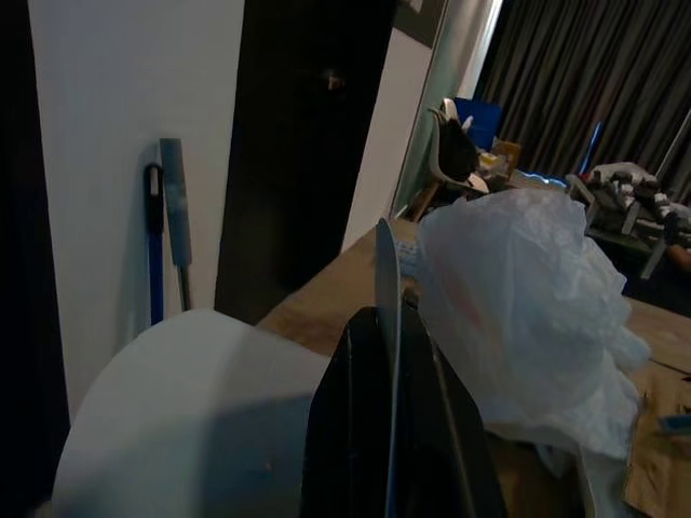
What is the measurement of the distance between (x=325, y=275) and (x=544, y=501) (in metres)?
0.261

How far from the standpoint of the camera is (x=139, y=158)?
24.97 inches

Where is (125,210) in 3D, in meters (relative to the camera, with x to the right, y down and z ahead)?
(-0.318, -0.062, 0.636)

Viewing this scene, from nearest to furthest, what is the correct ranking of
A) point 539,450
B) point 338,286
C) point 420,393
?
1. point 420,393
2. point 539,450
3. point 338,286

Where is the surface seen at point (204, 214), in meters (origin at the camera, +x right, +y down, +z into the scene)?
(-0.257, -0.072, 0.801)

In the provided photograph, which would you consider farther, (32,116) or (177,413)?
(32,116)

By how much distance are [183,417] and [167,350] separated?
0.060 feet

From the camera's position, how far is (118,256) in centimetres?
64.8

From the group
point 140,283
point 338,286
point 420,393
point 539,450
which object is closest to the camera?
point 420,393

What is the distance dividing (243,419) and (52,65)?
506 mm

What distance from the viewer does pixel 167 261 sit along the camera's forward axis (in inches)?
29.38

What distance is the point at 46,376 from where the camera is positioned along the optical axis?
23.19 inches

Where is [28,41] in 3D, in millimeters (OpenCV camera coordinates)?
(-308, -206, 428)

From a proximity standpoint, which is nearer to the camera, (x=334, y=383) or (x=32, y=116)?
(x=334, y=383)

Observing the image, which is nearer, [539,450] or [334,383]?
[334,383]

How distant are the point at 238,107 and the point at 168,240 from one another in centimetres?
28.7

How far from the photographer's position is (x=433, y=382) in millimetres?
73

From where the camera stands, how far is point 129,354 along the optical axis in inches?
4.42

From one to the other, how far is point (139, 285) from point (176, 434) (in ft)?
2.248

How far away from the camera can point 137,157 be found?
2.060 ft

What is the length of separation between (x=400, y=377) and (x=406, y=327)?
0.038 feet

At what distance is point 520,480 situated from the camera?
9.79 inches

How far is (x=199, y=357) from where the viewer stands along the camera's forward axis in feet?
0.376
